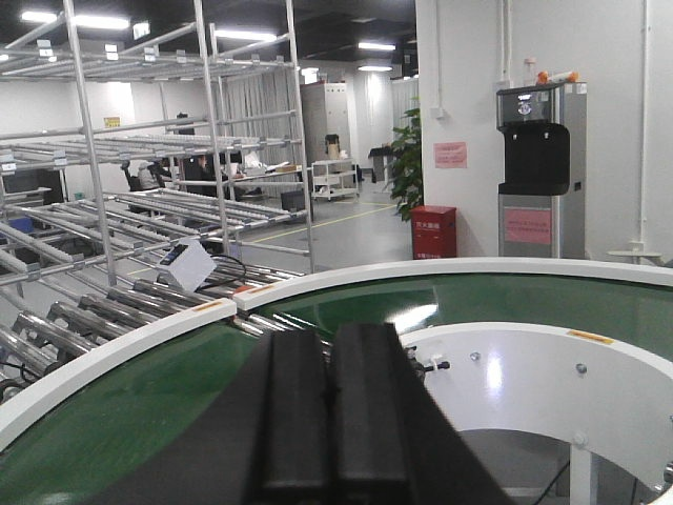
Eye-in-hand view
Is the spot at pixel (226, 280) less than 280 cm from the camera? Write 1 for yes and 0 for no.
1
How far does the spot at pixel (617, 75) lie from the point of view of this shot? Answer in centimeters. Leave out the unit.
310
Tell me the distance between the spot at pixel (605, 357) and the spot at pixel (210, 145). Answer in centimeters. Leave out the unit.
175
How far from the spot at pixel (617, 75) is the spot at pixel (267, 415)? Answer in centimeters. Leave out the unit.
360
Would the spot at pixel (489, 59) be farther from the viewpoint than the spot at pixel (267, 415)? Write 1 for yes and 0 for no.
1
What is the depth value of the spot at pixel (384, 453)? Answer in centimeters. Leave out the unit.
8
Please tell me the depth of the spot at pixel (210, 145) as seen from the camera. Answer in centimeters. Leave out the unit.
225
